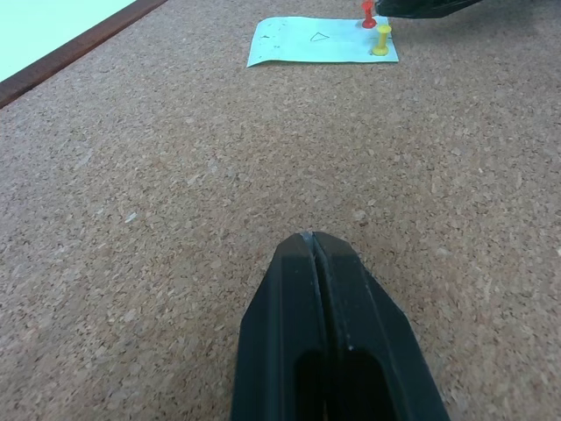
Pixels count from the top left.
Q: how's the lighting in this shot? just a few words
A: soft and fairly even
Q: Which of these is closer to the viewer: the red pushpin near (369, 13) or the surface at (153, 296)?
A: The surface at (153, 296).
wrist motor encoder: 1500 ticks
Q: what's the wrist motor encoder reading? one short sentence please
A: the wrist motor encoder reads 1500 ticks.
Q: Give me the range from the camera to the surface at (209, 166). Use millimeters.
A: Roughly 130 millimetres.
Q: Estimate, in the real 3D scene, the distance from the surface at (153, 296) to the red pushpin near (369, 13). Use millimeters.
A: Roughly 180 millimetres.
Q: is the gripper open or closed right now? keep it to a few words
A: it looks closed
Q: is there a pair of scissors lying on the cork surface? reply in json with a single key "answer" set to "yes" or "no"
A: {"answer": "no"}
